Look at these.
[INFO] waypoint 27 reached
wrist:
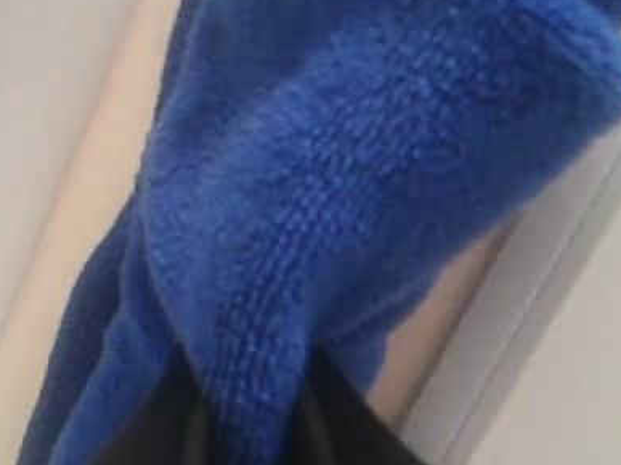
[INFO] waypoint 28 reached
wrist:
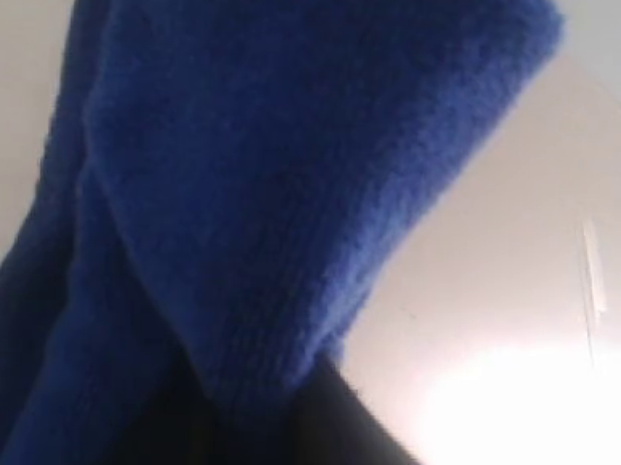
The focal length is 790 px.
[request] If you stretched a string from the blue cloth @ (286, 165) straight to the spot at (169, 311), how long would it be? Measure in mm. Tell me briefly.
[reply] About 25 mm.
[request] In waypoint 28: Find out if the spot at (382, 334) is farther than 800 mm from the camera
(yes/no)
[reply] no
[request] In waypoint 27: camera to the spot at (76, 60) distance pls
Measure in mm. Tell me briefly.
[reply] Estimated at 192 mm.
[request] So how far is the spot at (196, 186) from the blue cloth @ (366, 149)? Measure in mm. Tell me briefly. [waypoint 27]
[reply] Somewhere around 25 mm.
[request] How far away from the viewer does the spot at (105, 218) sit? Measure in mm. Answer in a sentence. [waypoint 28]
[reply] It's 110 mm away.
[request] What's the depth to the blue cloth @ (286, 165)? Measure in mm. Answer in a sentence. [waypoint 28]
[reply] I'd say 97 mm.
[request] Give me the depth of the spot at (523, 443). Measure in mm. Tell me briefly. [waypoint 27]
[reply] Looks like 162 mm.
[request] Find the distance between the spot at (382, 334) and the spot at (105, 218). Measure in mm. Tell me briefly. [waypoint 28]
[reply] Approximately 254 mm.
